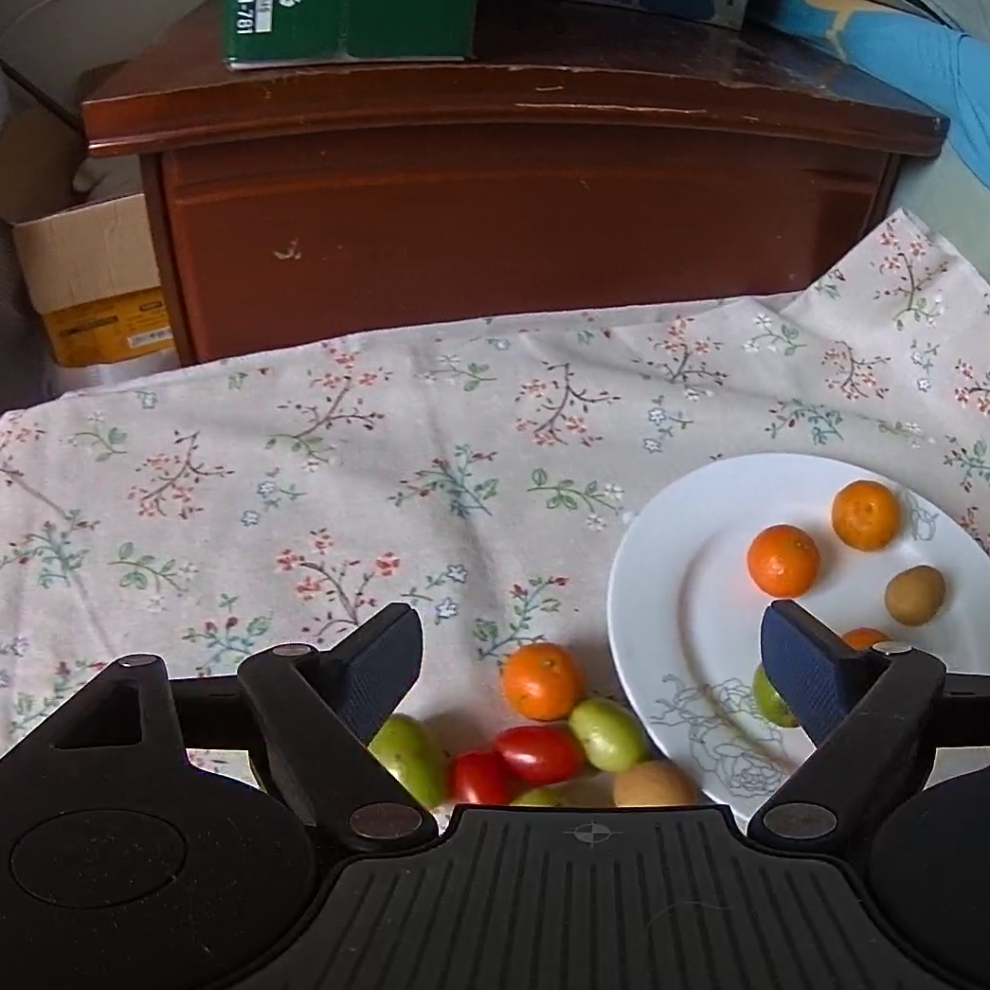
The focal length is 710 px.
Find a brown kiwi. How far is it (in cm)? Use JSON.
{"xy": [915, 593], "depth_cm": 29.8}
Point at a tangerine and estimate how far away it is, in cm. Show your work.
Location: (540, 678)
Endpoints: (503, 692), (583, 672)
Apparent size = √((583 - 503)² + (692 - 672)²) = 82 px
Physical size ≈ 3.0 cm
Depth = focal length · physical size / apparent size = 710 · 3.0 / 82 = 26.0 cm
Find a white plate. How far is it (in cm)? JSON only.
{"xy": [977, 596], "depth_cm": 30.9}
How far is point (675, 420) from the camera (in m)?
0.381
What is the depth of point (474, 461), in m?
0.344
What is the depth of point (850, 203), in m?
0.434
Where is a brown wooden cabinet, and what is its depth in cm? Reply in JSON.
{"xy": [516, 207], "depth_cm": 36.4}
